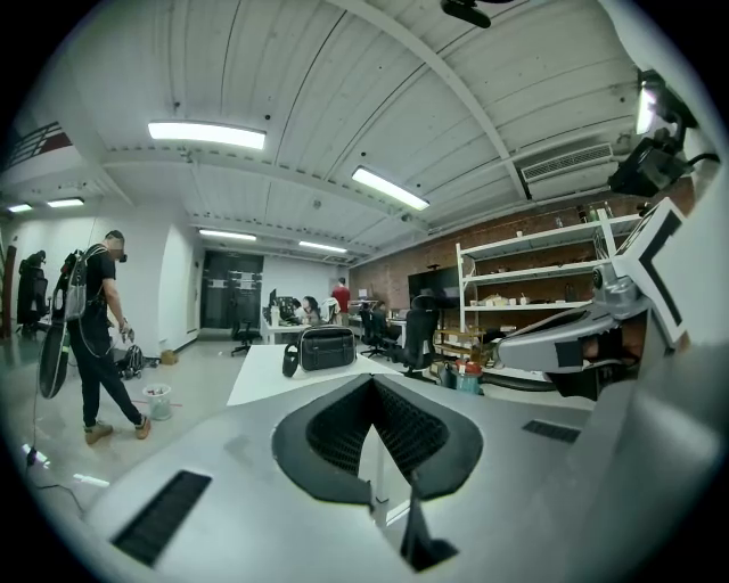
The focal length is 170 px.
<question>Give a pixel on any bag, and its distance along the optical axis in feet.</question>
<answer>(326, 349), 2.2 feet</answer>
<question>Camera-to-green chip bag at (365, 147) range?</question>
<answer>This photo doesn't show any green chip bag.</answer>
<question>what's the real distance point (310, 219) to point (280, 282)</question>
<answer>7.1 feet</answer>
